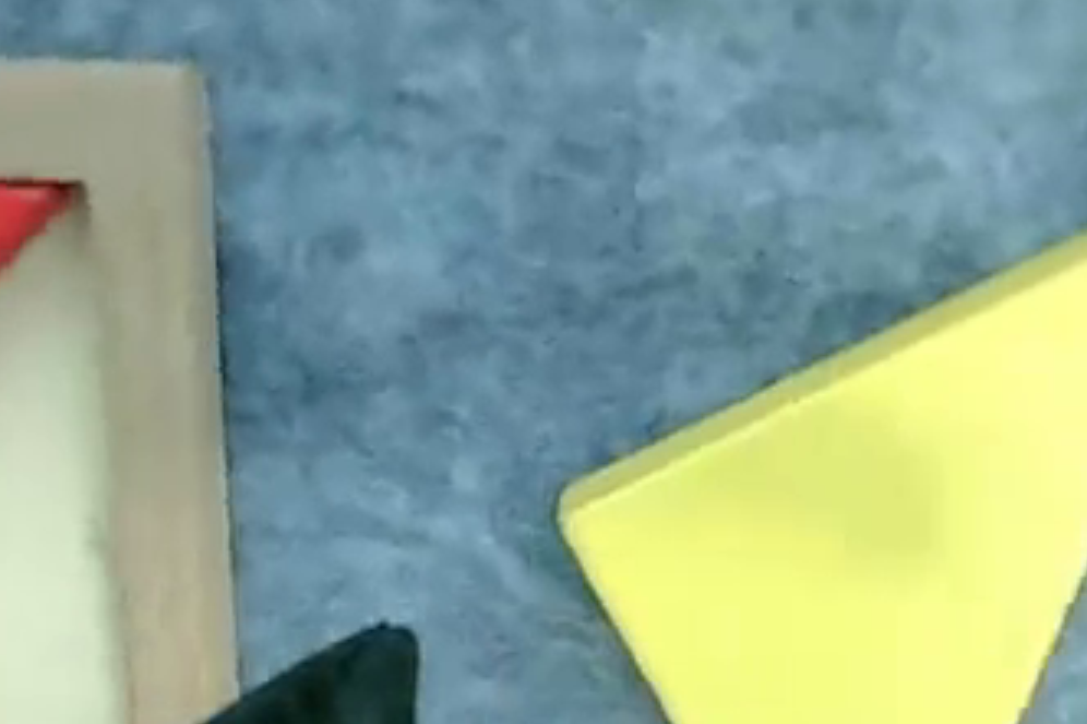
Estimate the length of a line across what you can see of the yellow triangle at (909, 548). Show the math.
True size ≈ 4.2 cm
Endpoints: (664, 440), (1062, 616)
Apparent size = sqrt((1062 - 664)^2 + (616 - 440)^2) = 435 px
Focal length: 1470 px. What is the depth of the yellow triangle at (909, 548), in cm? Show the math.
Depth = focal length * true size / apparent size = 1470 * 4.2 / 435 = 14.2 cm
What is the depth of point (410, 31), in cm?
13.7
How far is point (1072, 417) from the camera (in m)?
0.137
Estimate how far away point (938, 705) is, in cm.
14.5
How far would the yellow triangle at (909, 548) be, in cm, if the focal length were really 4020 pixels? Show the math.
Depth = focal length * true size / apparent size = 4020 * 4.2 / 435 = 38.8 cm
